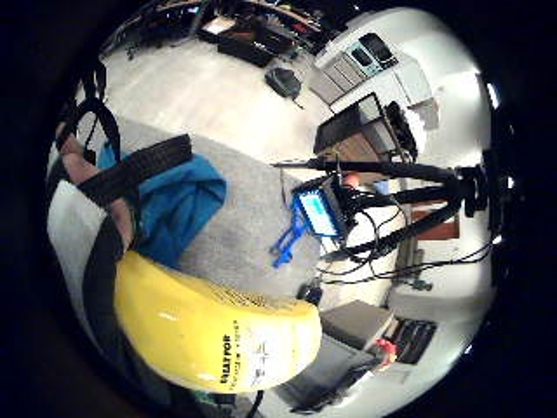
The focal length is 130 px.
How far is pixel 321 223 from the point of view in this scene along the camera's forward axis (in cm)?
28.9

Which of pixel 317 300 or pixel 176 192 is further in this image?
pixel 317 300

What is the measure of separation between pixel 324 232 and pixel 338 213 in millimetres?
74

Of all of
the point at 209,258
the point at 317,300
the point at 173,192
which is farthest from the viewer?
the point at 317,300

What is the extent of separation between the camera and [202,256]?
0.663 feet

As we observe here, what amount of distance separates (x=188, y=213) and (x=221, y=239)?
0.079 metres

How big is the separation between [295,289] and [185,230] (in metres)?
0.278

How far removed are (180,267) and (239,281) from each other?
11.6cm

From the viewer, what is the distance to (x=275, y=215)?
290mm

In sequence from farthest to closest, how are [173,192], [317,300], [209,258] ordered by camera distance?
[317,300] > [209,258] > [173,192]

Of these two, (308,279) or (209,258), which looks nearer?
(209,258)

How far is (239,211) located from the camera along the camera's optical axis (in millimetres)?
250

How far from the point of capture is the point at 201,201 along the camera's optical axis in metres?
0.207

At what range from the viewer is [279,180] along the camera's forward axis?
0.308 m

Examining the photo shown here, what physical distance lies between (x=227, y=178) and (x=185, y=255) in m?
0.163

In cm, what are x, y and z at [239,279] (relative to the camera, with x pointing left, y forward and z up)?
(8.6, 22.9, -15.5)

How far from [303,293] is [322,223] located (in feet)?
0.594

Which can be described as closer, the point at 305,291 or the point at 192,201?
the point at 192,201

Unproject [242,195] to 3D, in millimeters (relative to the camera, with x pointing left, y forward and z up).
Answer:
(80, 258, 11)

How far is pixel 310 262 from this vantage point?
0.323m

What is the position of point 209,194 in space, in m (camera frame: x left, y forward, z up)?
(0.130, 0.215, 0.013)

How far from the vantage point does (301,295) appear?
280 millimetres

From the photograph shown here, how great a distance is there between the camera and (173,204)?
0.500ft
